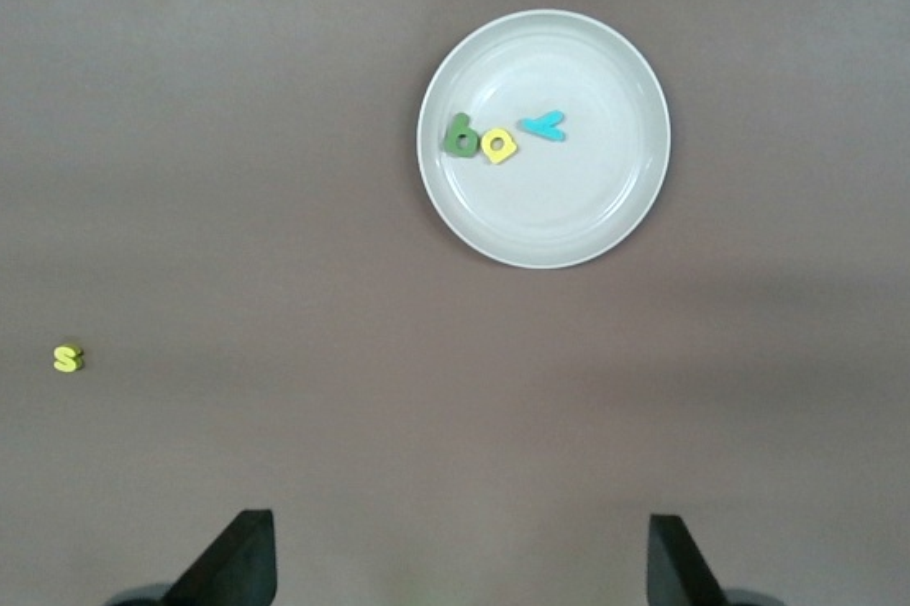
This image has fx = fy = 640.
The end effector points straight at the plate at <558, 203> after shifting 6 centimeters right and 9 centimeters up.
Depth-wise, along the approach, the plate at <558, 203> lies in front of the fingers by 38 centimeters.
